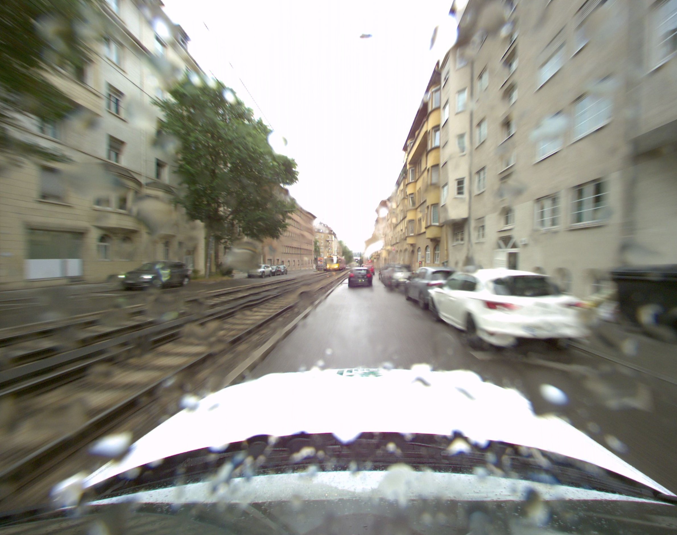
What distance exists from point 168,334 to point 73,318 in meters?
3.70

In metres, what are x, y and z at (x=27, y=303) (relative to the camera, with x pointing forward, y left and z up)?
(11.35, 11.82, -1.34)

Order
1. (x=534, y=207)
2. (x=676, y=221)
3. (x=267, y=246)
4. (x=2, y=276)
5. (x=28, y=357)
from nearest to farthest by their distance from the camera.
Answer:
1. (x=28, y=357)
2. (x=676, y=221)
3. (x=534, y=207)
4. (x=2, y=276)
5. (x=267, y=246)

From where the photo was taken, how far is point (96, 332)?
6.99 metres

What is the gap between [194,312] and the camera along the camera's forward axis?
9.36 metres

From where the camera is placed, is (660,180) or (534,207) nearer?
(660,180)

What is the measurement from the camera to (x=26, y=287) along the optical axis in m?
14.5

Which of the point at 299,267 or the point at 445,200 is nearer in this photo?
the point at 445,200

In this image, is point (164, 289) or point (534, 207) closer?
point (534, 207)

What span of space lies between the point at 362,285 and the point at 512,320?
14615 millimetres

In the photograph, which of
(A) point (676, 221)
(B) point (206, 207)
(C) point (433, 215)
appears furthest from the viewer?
(C) point (433, 215)

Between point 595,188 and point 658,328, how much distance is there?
5.58 m

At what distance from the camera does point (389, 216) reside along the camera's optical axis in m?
62.3

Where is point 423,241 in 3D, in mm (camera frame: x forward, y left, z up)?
(28862, -9112, 2756)

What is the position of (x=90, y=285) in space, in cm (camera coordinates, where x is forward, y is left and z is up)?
(1741, 1468, -106)

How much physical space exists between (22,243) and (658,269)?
23163 millimetres

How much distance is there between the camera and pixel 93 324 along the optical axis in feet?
24.8

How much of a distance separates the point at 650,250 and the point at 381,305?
7.35 m

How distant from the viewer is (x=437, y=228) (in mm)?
22360

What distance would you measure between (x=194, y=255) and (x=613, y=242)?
30579 mm

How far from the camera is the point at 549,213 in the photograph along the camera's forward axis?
942cm

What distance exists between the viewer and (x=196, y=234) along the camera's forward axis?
28.4 m

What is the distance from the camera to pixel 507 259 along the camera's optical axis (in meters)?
13.6
